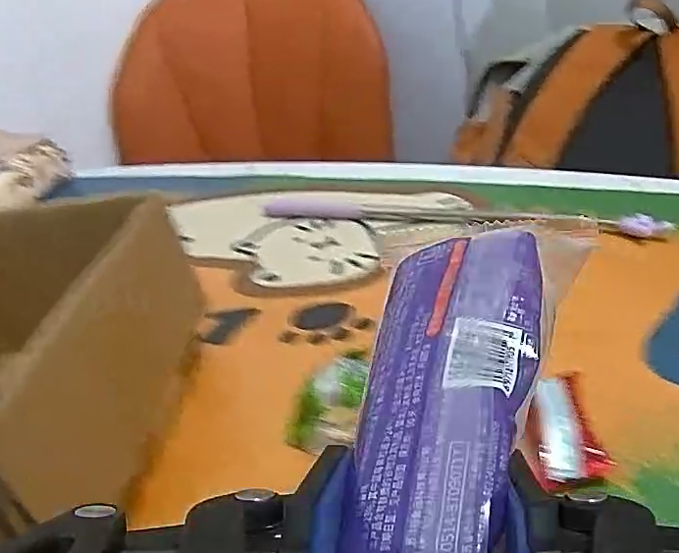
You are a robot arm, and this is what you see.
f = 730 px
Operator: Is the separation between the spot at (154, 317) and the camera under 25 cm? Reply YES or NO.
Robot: NO
